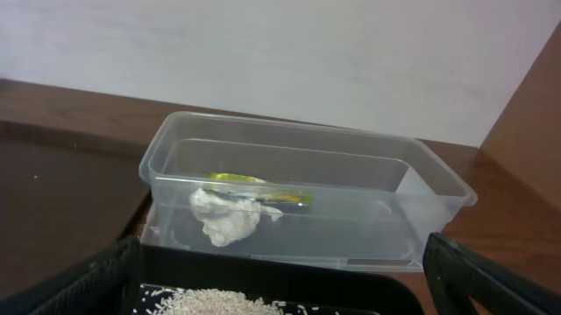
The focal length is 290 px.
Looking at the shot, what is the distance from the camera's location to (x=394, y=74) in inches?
22.88

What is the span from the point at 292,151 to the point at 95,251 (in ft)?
0.78

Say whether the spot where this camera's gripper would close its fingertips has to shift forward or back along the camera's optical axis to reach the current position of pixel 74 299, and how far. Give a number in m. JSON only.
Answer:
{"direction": "back", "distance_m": 0.028}

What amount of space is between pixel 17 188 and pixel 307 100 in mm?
482

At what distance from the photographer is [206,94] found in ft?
1.94

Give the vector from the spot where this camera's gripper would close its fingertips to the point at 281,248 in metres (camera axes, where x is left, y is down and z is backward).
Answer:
(-0.004, 0.061, -0.199)

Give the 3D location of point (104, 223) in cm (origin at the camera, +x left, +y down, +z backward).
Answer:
(18.3, 7.1, -29.9)

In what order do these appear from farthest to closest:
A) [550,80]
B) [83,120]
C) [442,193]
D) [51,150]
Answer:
[550,80] → [83,120] → [51,150] → [442,193]

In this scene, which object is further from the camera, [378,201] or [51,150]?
[51,150]

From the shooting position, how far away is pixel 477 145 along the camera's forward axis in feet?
2.20

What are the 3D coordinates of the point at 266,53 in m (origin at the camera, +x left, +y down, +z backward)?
(0.022, -0.200, -0.553)

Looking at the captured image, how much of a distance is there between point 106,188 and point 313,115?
1.373ft

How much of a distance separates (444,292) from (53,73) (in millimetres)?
717

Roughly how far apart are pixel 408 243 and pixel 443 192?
66mm

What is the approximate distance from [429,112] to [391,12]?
0.23 meters

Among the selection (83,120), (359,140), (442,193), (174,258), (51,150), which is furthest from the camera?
(83,120)

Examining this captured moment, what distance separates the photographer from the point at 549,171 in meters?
0.51

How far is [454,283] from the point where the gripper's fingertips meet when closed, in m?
0.05

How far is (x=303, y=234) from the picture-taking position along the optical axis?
11.28 inches

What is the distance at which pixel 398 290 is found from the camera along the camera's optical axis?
245 mm

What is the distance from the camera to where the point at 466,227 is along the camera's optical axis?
1.310ft

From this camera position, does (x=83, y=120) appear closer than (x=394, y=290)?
No

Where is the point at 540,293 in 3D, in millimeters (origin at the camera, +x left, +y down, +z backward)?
(-51, 27, -55)

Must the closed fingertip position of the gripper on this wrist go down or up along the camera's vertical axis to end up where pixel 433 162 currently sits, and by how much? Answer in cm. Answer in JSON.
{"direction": "up", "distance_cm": 2.8}

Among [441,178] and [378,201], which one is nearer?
[378,201]

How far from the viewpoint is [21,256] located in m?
0.25

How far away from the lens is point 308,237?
0.29m
